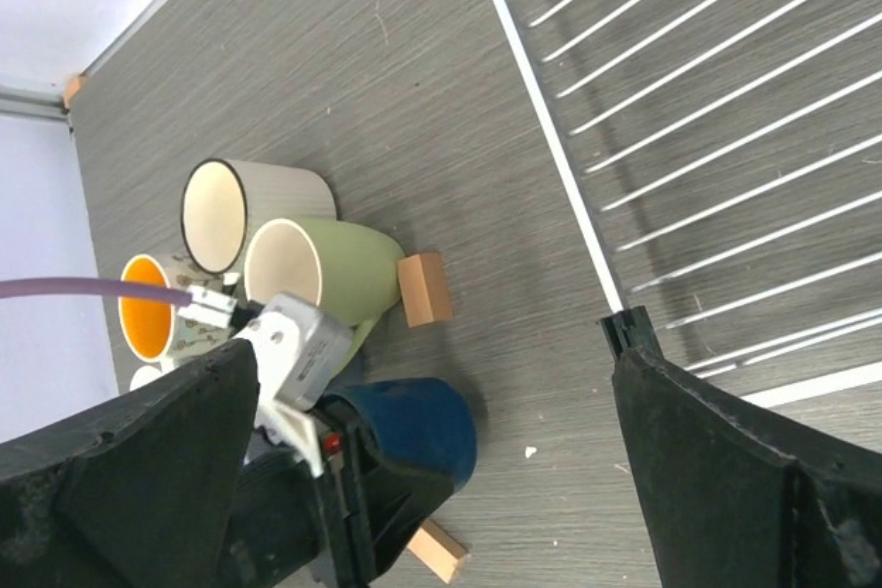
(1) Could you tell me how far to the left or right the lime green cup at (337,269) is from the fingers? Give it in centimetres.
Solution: 6.8 cm to the left
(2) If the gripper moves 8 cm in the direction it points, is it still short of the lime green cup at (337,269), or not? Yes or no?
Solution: Yes
